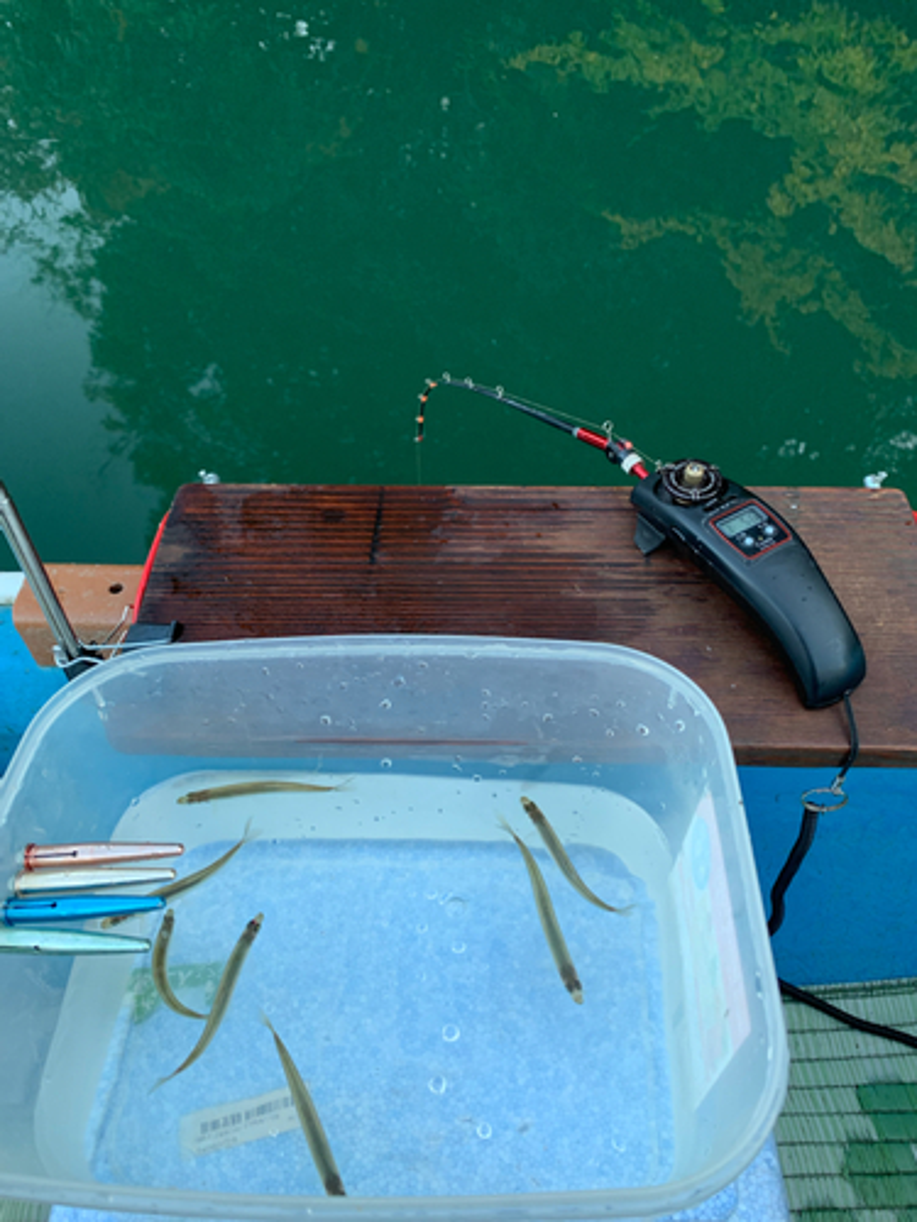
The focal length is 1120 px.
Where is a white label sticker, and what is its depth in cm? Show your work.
Pixel: (710, 951)
Edges: (698, 1103), (703, 797)
Size in pixels = sqrt((703 - 698)**2 + (1103 - 797)**2) = 306 px
Physical size ~ 11.7 cm
Depth = focal length * physical size / size in pixels = 1120 * 11.7 / 306 = 42.8 cm
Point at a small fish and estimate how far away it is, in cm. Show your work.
Pixel: (548, 920)
Edges: (504, 819), (580, 1003)
Size in pixels = sqrt((580 - 504)**2 + (1003 - 819)**2) = 199 px
Physical size ~ 8.6 cm
Depth = focal length * physical size / size in pixels = 1120 * 8.6 / 199 = 48.4 cm
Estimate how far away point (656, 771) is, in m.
0.48
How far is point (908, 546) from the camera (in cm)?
52.5
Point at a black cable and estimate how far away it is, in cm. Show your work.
Pixel: (810, 827)
Edges: (769, 932), (849, 695)
Size in pixels = sqrt((849 - 769)**2 + (932 - 695)**2) = 250 px
Physical size ~ 10.7 cm
Depth = focal length * physical size / size in pixels = 1120 * 10.7 / 250 = 47.9 cm
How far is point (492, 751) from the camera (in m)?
0.51
